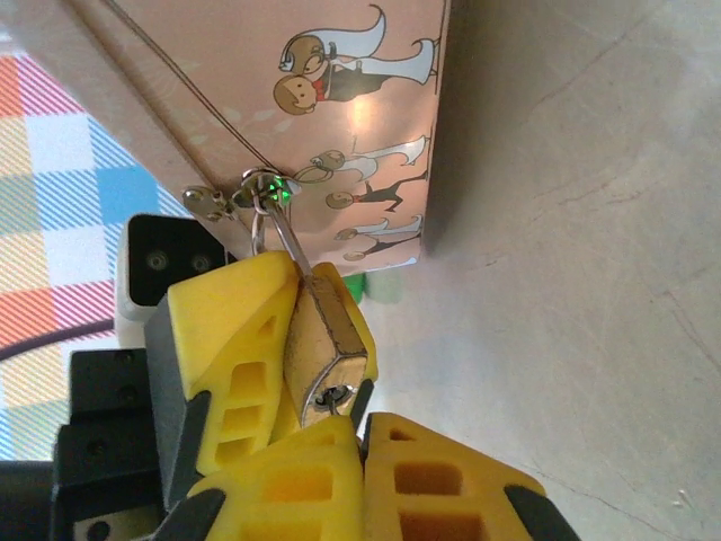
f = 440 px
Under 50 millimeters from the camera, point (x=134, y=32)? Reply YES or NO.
NO

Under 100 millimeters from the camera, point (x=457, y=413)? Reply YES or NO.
NO

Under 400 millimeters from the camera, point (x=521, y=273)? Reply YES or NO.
YES

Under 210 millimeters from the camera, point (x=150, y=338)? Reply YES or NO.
YES

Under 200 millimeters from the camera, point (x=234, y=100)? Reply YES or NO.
YES

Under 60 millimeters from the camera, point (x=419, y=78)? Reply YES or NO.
NO

